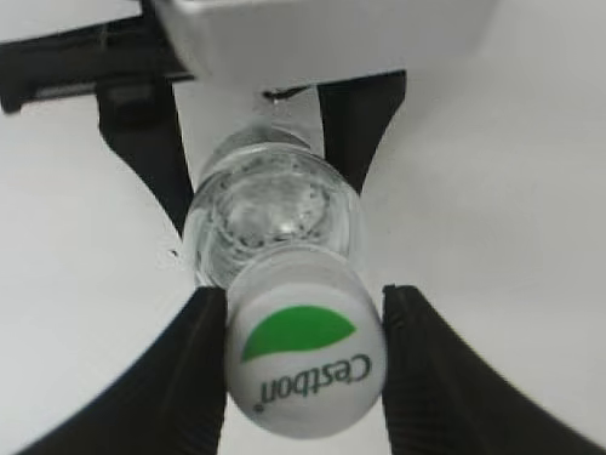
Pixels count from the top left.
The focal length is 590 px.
How far does the camera sit from the white cap near 301,362?
A: 6.9 in
B: 4.2 in
B
Compute the depth of the surface at 428,121 in camera coordinates.
A: 15.7 in
B: 5.6 in
C: 7.9 in
D: 11.1 in
D
What is the depth separation between the surface at 515,397 and the surface at 26,380, the farther of the two?
A: 8.2 in
B: 3.9 in
C: 2.6 in
D: 5.6 in
A
Is the surface at 349,219 located more distant from the camera compared to the surface at 478,303?
A: No
B: Yes
A
Camera-to-surface at 256,172 range?
A: 4.0 in
B: 6.8 in
B
From the camera's point of view, is the surface at 348,363 more than 9.6 in away?
A: Yes
B: No
B
